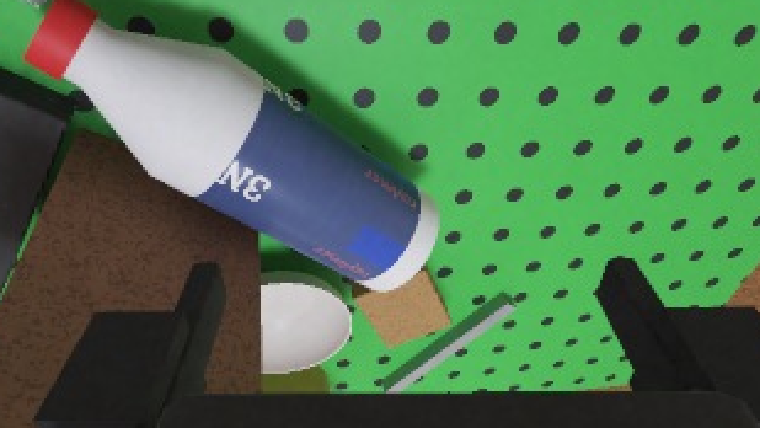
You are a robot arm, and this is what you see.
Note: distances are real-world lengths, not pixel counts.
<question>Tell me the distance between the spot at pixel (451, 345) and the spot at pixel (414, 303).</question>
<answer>about 3 inches</answer>
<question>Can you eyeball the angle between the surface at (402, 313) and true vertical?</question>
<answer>about 90°</answer>
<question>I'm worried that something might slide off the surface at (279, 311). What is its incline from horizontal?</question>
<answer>about 2°</answer>
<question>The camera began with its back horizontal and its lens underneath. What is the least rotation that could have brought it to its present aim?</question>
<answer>about 42°</answer>
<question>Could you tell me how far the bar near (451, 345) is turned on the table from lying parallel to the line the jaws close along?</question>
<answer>about 47°</answer>
